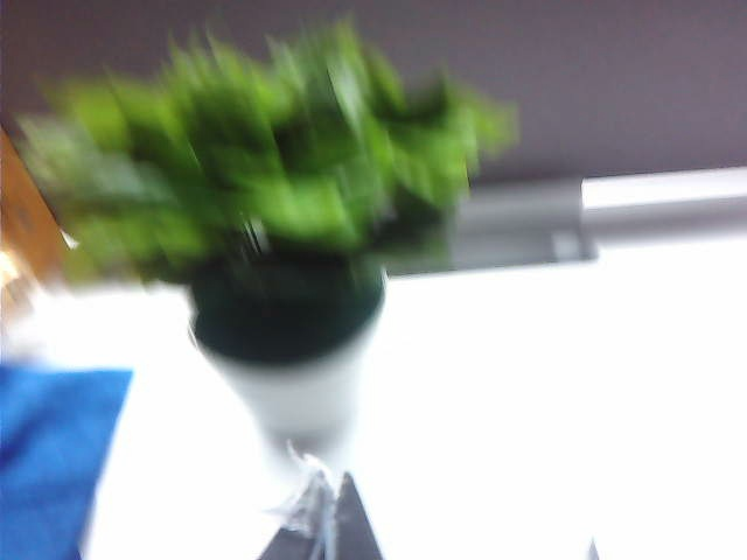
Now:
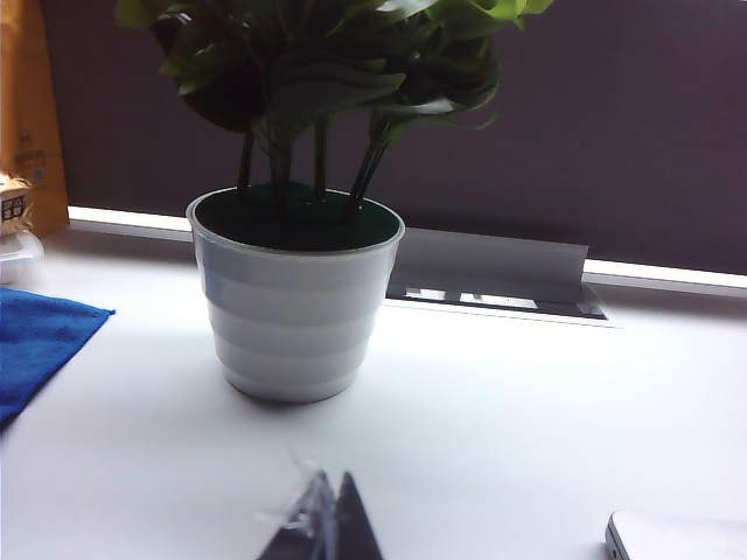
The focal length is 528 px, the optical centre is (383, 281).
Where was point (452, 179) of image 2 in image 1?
hidden
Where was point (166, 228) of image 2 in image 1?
hidden
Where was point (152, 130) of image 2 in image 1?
hidden
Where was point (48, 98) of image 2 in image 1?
out of view
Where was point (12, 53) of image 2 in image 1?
out of view
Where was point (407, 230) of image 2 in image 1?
hidden
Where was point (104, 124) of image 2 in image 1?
hidden
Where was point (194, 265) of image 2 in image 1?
hidden
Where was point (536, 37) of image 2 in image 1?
out of view
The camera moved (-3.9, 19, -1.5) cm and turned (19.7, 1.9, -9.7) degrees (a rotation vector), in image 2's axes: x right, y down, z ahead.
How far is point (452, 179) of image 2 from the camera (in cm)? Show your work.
Match in image 1: hidden, so can't triangulate
Depth ~ 66.7 cm
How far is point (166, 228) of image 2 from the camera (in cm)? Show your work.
Match in image 1: hidden, so can't triangulate
Depth ~ 68.9 cm
